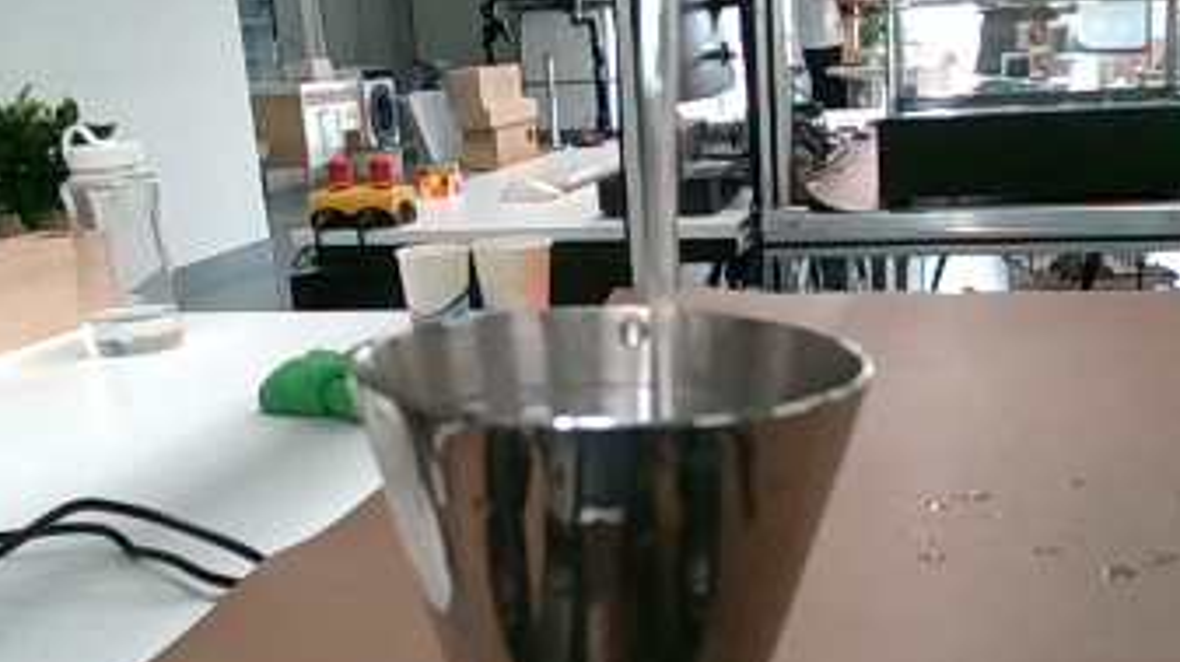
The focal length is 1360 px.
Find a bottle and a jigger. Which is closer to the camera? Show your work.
Bottle: pixel (113, 201), depth ≈ 126.5 cm
Jigger: pixel (604, 474), depth ≈ 11.5 cm
Comparison: 11.5 < 126.5
Answer: jigger
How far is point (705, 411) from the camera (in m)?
0.142
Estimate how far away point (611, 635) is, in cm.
12.3
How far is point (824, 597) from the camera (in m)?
0.628
